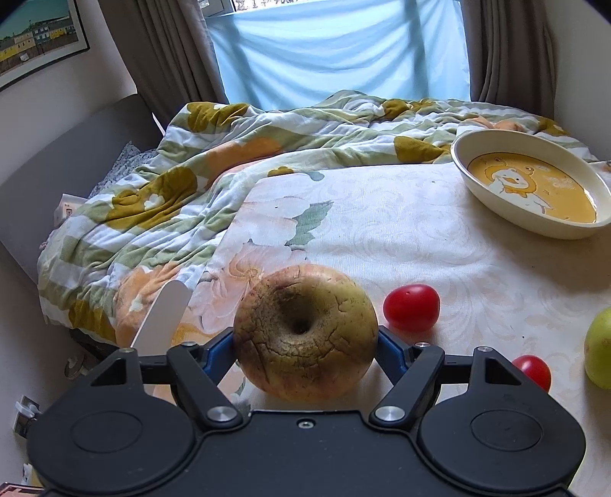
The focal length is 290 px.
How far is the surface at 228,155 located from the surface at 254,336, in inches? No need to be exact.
31 inches
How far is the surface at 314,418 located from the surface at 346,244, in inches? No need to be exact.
7 inches
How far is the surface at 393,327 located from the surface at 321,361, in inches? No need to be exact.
3 inches
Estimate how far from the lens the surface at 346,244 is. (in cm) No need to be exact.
23 centimeters
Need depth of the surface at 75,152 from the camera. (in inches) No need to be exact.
32 inches
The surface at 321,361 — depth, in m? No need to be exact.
0.11 meters
